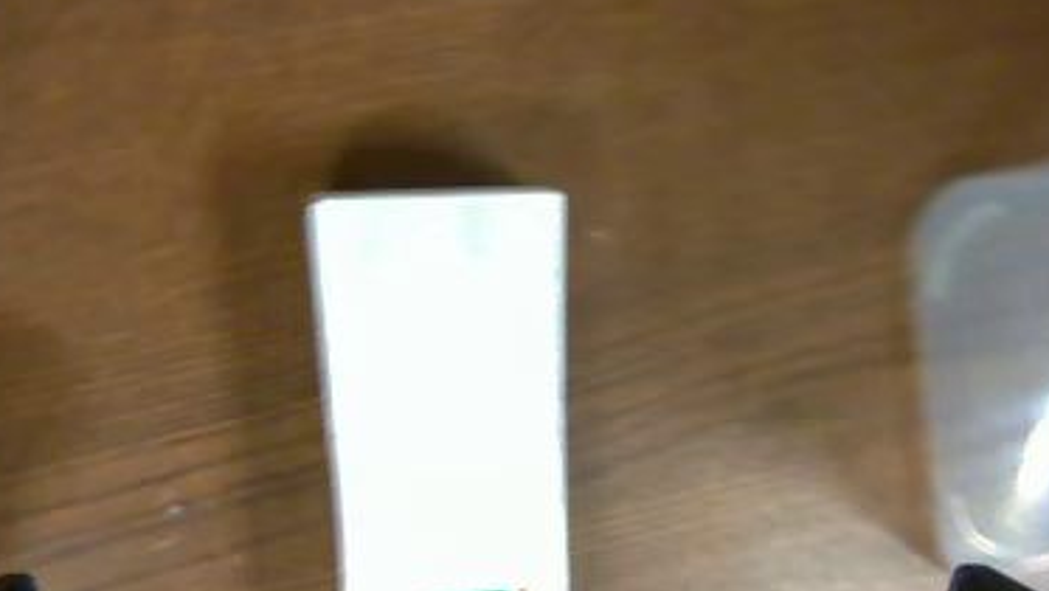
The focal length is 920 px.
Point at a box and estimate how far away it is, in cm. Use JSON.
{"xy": [434, 263], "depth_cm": 18.7}
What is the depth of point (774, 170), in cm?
23.0
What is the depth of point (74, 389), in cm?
20.0
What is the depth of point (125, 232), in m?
0.20
